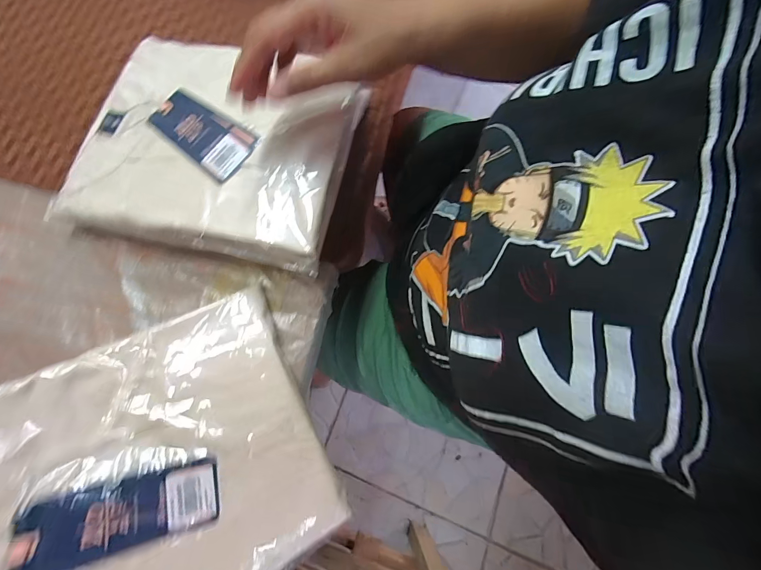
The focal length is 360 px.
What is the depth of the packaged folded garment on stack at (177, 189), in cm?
33.0
